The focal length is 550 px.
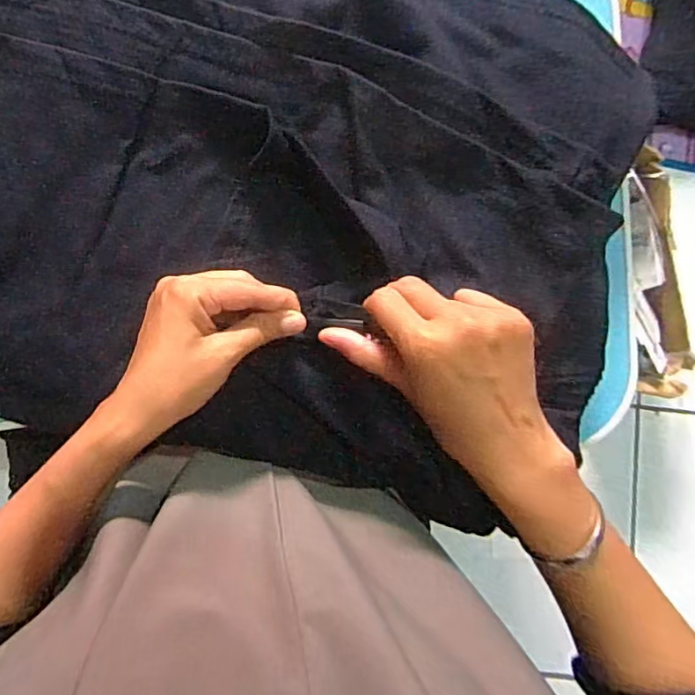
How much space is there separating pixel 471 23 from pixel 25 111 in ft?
1.02

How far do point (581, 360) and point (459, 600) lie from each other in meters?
0.17

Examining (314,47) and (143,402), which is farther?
(314,47)

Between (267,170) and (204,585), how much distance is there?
24.1cm

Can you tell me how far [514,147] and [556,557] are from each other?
244mm

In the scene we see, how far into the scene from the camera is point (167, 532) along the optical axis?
0.28 m

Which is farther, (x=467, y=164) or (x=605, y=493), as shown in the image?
(x=605, y=493)

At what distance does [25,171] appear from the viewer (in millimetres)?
317

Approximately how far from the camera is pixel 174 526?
11.45 inches

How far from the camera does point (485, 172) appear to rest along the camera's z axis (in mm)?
374

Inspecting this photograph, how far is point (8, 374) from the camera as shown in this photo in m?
0.34

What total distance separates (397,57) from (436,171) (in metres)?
0.08

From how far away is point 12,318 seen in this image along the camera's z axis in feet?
1.10

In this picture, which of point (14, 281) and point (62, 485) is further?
point (14, 281)

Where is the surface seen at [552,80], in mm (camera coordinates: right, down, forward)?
(137, -186, 388)

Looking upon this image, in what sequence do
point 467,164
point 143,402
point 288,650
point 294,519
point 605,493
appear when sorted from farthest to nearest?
point 605,493 > point 467,164 > point 294,519 > point 143,402 > point 288,650

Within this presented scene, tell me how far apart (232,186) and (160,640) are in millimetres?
254

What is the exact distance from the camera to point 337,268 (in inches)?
14.05

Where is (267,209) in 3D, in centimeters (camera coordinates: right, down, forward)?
(-5.4, -9.3, 35.4)

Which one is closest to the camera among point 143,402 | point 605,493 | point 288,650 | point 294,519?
point 288,650

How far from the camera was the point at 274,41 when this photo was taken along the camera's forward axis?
0.34 metres

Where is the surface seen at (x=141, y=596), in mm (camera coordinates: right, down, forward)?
(-89, 103, 237)

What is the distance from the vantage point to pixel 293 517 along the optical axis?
321mm
